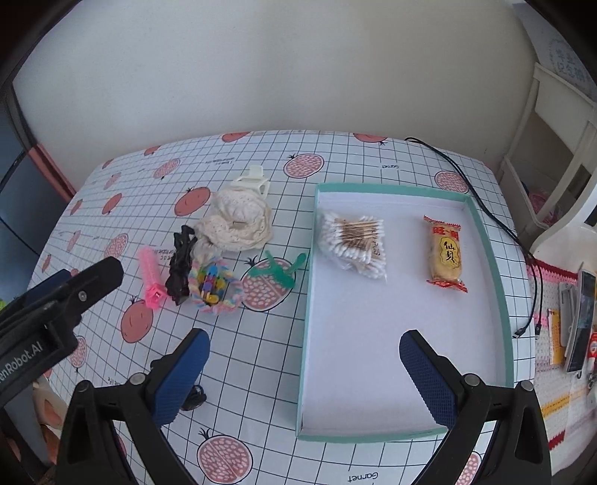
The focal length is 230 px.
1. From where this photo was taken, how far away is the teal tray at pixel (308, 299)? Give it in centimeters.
Close to 21.4 cm.
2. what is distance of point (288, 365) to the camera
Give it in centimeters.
It's about 21.4 cm away.
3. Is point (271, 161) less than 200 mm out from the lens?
nope
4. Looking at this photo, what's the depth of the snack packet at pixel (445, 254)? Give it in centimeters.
21.8 cm, roughly.
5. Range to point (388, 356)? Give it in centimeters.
20.3 cm or so.
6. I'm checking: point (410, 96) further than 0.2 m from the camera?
yep
